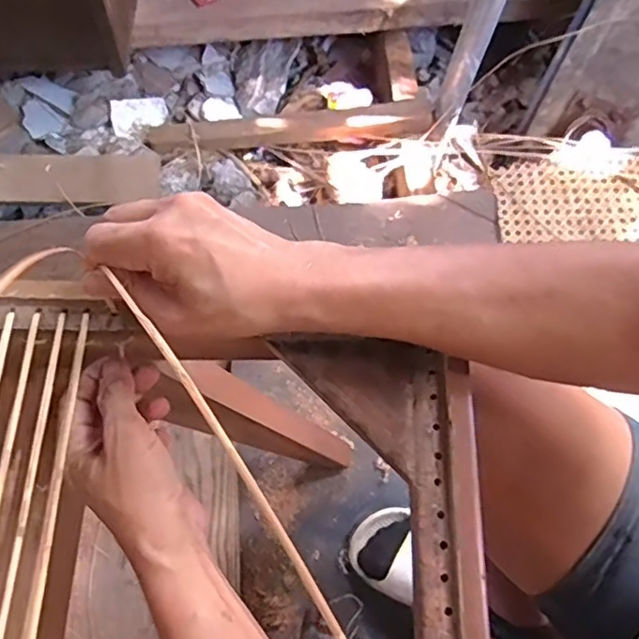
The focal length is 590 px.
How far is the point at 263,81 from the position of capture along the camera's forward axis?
50.17 inches

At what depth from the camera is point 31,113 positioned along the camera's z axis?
123.4 centimetres

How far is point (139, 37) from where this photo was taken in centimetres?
114.7

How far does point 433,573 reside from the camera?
30.9cm

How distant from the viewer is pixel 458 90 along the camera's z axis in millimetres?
1076

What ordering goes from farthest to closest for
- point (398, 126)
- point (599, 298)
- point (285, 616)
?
1. point (398, 126)
2. point (285, 616)
3. point (599, 298)

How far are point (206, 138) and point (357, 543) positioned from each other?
2.649 feet

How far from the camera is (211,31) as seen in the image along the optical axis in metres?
1.171

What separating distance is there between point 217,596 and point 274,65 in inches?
47.63

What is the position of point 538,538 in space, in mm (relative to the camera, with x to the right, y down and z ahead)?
(144, 146, 397)

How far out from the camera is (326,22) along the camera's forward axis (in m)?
1.180

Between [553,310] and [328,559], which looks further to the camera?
[328,559]

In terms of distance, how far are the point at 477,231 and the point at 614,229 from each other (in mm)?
211

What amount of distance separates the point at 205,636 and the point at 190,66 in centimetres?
129.6

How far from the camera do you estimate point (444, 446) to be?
0.335m

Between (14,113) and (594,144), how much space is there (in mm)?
1088

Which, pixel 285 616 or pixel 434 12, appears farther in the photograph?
pixel 434 12

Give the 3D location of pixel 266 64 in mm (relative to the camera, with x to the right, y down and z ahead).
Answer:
(-118, -546, 1295)

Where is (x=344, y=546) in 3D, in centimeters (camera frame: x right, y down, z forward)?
(3.1, 28.7, 73.4)

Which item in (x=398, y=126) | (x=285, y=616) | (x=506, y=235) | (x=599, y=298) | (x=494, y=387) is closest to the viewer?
(x=599, y=298)

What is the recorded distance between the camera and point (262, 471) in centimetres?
75.4

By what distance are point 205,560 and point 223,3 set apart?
1.139 meters

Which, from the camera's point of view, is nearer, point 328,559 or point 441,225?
point 328,559
